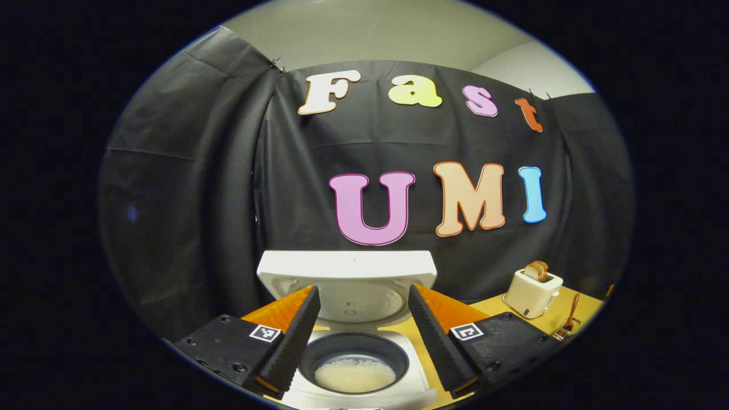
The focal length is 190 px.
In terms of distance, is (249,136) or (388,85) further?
(388,85)

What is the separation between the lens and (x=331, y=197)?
2.080 feet

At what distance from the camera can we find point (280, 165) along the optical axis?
588 millimetres

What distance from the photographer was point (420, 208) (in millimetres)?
600

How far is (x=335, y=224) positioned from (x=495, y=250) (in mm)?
644

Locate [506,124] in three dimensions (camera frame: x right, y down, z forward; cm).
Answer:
(63.4, -42.5, 54.7)

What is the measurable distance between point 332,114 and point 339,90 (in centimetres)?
15.2

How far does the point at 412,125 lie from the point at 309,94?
47.7cm

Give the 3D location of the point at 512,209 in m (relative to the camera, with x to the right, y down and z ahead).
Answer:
(0.603, 0.004, 0.566)

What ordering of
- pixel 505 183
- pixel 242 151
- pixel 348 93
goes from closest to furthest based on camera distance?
pixel 242 151 → pixel 505 183 → pixel 348 93

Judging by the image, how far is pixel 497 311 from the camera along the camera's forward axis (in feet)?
1.396

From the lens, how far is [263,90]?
0.525m

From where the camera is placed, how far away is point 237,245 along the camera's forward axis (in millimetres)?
468

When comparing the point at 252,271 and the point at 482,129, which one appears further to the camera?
the point at 482,129

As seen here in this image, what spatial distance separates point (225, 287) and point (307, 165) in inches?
22.28

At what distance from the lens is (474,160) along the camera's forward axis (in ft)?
1.888

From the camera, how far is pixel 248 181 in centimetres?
52.6
